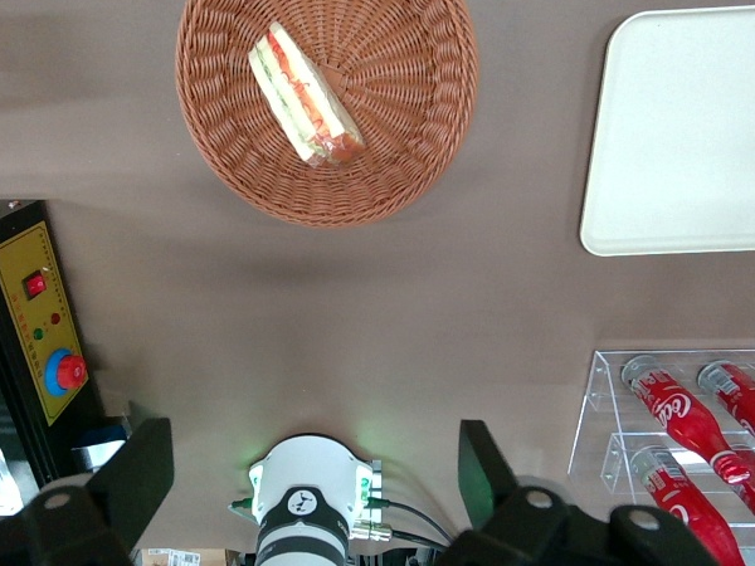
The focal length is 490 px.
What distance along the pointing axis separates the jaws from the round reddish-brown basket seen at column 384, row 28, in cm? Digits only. 36.8
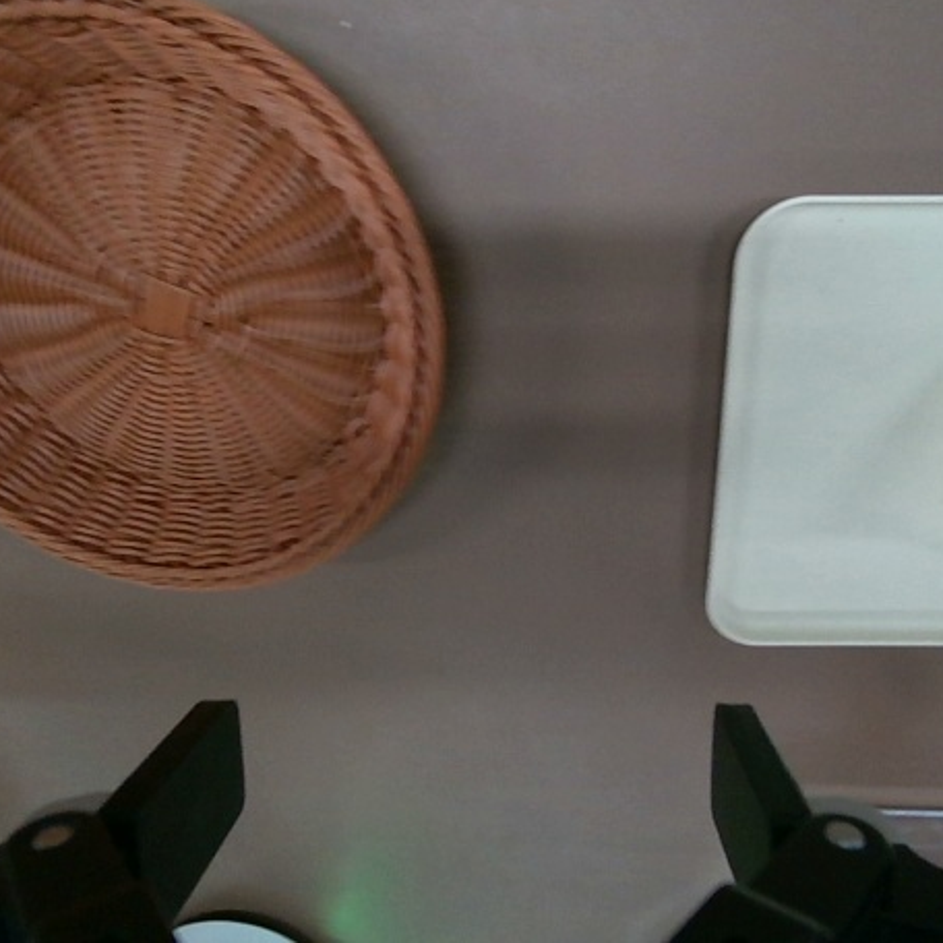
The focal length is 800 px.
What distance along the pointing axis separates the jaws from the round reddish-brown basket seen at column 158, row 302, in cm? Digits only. 27.0
